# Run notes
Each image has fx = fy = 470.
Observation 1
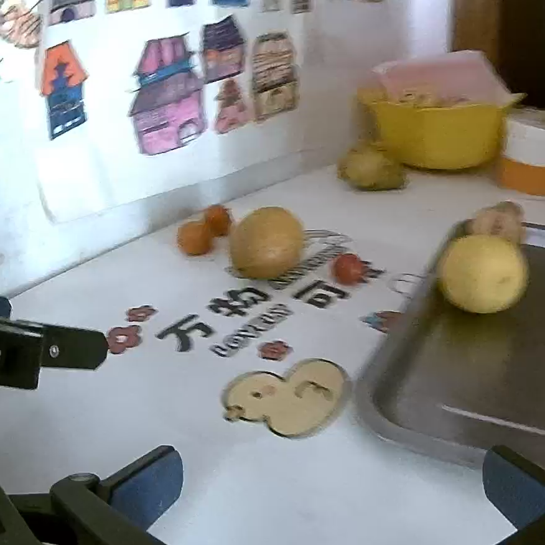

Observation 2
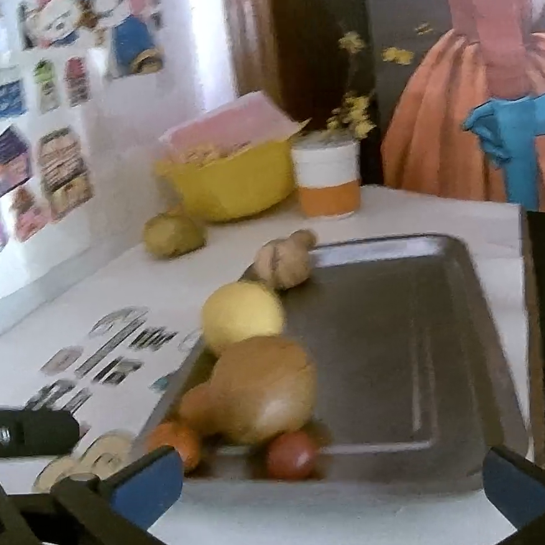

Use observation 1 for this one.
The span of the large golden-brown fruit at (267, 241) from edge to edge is 5.9 cm.
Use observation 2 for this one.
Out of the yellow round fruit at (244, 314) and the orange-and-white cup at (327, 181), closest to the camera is the yellow round fruit.
